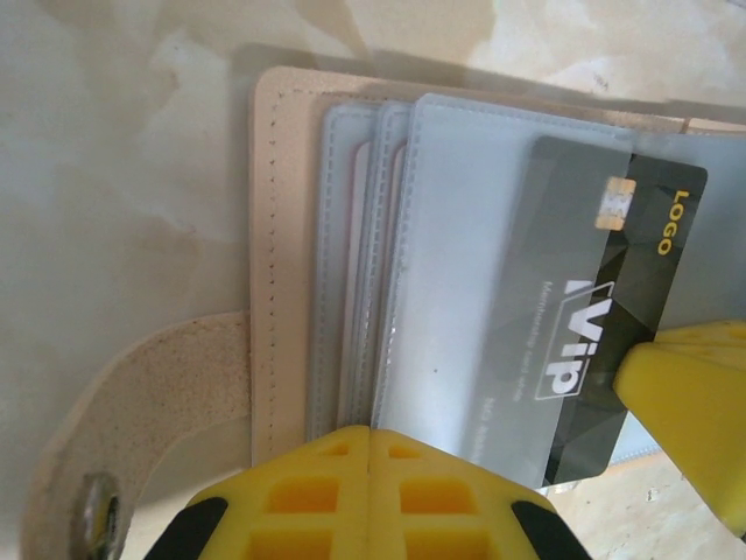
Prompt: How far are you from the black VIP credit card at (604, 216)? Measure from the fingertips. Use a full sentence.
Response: Measured from the fingertips, the black VIP credit card at (604, 216) is 7.0 cm away.

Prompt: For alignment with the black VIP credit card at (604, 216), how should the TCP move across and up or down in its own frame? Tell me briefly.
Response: It's 5.0 cm to the right and 4.2 cm up.

